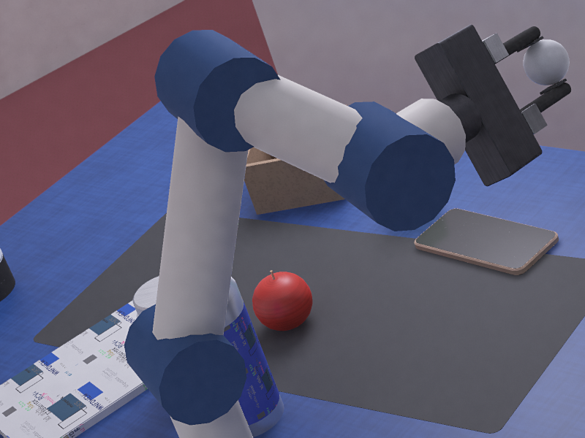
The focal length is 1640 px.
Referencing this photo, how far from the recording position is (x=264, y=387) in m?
1.553

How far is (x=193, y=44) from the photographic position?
1.294m

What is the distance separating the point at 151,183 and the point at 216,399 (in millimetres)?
754

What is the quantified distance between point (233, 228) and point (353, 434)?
29.6cm

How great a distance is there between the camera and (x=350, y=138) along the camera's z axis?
1235mm

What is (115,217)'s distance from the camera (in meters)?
2.023

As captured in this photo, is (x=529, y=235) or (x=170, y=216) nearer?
(x=170, y=216)

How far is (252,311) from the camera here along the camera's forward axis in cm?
175.1

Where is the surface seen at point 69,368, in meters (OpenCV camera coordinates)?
(-0.238, 0.159, 1.748)

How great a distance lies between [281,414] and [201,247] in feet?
1.053

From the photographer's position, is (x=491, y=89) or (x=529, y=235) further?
(x=529, y=235)

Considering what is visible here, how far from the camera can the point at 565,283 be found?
1.622 m

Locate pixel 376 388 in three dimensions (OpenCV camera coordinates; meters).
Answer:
(0.081, 0.163, 1.570)

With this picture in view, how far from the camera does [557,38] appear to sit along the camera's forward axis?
2053 mm

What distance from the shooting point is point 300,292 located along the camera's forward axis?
1674 mm

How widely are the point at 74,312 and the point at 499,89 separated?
27.33 inches

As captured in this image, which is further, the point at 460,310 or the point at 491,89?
the point at 460,310

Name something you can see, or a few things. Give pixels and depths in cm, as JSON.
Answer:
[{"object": "ball", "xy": [546, 62], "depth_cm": 140.8}]
